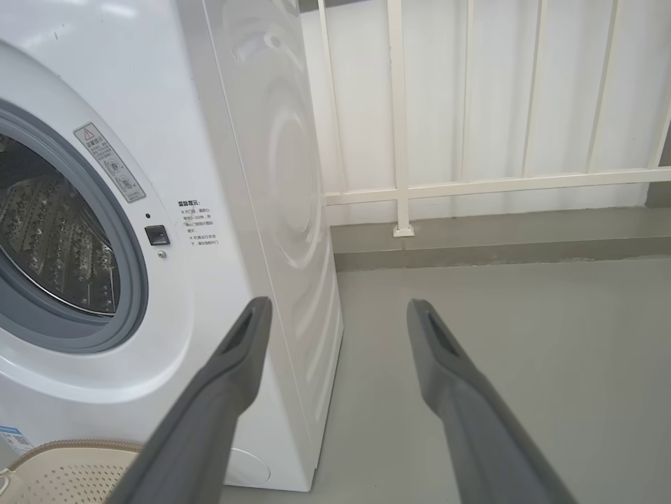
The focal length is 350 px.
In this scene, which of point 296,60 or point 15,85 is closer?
point 15,85

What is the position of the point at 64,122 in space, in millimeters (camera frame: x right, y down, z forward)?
(-244, -117, 299)

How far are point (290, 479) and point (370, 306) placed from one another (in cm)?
51.6

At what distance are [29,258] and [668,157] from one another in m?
1.52

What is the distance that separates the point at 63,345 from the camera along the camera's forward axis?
1.462ft

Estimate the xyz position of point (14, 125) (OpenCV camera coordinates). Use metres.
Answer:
(-0.301, -0.118, 0.305)

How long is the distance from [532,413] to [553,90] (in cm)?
81.0

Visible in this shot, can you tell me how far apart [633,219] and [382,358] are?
35.68 inches

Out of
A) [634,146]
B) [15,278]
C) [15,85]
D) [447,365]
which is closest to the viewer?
[447,365]

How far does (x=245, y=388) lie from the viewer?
82 millimetres

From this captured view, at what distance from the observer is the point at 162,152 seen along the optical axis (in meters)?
0.28

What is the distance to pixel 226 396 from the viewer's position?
2.91 inches

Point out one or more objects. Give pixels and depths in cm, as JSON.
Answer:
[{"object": "white railing", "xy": [511, 183], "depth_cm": 101.4}]

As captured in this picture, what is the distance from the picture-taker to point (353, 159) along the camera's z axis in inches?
42.57

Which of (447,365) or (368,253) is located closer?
(447,365)

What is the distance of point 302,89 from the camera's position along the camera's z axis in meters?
0.53

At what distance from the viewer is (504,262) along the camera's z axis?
1053mm

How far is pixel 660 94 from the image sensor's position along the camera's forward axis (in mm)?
909
